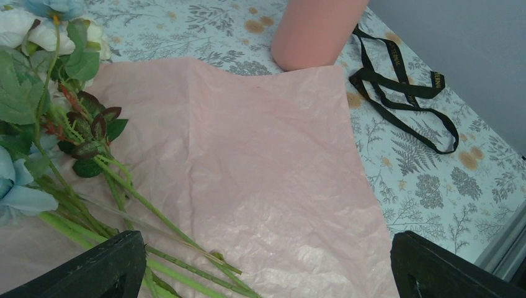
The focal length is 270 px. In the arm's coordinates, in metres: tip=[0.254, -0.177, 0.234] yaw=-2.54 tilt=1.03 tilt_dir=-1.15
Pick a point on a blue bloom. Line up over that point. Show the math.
Blue bloom: at (24, 201)
Where the gripper would land: (210, 293)
Error right in the picture ≈ -0.169 m
Error up in the picture ≈ 0.061 m
Picture right, in the arm's axes = (cos(yaw), sin(yaw)) = (cos(-2.54), sin(-2.54)) = (-0.824, -0.566)
Picture up, in the arm's axes = (-sin(yaw), cos(yaw)) = (0.566, -0.824)
Move = error right × picture right + error up × picture up = -0.169 × (-0.824, -0.566) + 0.061 × (0.566, -0.824) = (0.174, 0.045) m
New position = tip + move = (0.254, -0.177) + (0.174, 0.045) = (0.428, -0.132) m
Distance to move = √(0.174² + 0.045²) = 0.180 m
Lined up already (within 0.02 m)? 0.180 ≥ 0.02, so no
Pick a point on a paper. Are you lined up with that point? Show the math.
Paper: at (234, 143)
Where the gripper would land: (210, 293)
Error right in the picture ≈ 0.015 m
Error up in the picture ≈ 0.190 m
Picture right, in the arm's axes = (cos(yaw), sin(yaw)) = (cos(-2.54), sin(-2.54)) = (-0.824, -0.566)
Picture up, in the arm's axes = (-sin(yaw), cos(yaw)) = (0.566, -0.824)
Move = error right × picture right + error up × picture up = 0.015 × (-0.824, -0.566) + 0.190 × (0.566, -0.824) = (0.095, -0.165) m
New position = tip + move = (0.254, -0.177) + (0.095, -0.165) = (0.349, -0.342) m
Distance to move = √(0.095² + (-0.165)²) = 0.190 m
Lined up (within 0.02 m)? 0.190 ≥ 0.02, so no
